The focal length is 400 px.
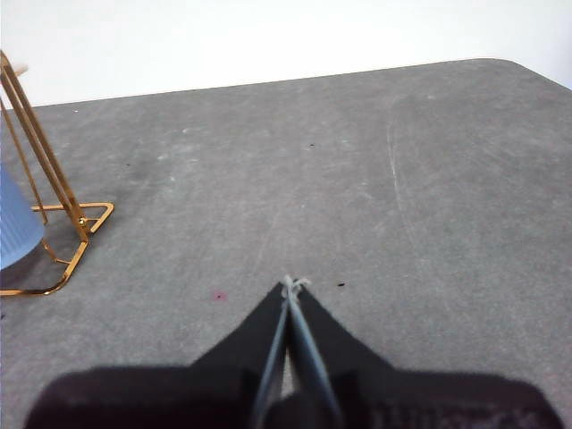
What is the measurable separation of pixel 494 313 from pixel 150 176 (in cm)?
36.7

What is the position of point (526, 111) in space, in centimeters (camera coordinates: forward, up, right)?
(52.0, 13.1, 30.0)

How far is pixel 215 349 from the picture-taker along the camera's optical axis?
0.281 feet

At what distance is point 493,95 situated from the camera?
0.574 metres

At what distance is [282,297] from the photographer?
11.4 cm

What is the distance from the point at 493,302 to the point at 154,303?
0.234 metres

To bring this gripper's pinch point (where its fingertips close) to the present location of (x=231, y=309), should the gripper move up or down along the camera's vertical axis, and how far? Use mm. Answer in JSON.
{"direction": "down", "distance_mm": 38}

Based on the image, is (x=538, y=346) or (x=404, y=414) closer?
(x=404, y=414)

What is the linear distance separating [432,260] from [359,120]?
0.947 feet

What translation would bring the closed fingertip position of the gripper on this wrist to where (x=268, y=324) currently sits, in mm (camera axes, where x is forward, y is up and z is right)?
(-26, 3, -7)

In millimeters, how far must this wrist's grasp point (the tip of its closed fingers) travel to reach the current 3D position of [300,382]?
25

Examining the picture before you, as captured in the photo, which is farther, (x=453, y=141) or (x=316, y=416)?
(x=453, y=141)

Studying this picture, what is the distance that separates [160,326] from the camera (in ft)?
0.897

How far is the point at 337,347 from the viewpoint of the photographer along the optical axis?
0.087 metres

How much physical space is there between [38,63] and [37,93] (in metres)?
0.054

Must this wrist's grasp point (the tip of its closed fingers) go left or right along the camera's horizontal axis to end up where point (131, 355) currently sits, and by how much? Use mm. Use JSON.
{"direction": "left", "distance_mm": 103}

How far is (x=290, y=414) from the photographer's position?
0.317 feet

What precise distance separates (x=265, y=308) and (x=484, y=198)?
31.8 centimetres

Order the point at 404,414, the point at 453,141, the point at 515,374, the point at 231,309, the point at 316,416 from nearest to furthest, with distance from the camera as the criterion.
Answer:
the point at 404,414 < the point at 316,416 < the point at 515,374 < the point at 231,309 < the point at 453,141

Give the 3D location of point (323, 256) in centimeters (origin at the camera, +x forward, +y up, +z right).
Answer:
(31.9, -3.4, 2.4)

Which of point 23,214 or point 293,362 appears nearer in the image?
point 293,362

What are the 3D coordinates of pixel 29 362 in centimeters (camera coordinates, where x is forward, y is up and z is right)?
(25.7, -9.5, -16.8)

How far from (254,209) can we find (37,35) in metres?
0.542

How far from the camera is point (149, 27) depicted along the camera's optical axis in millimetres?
661

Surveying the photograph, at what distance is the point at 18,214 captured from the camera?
28.6 centimetres

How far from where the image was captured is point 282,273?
307 millimetres

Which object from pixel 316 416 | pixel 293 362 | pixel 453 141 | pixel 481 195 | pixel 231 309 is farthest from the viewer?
pixel 453 141
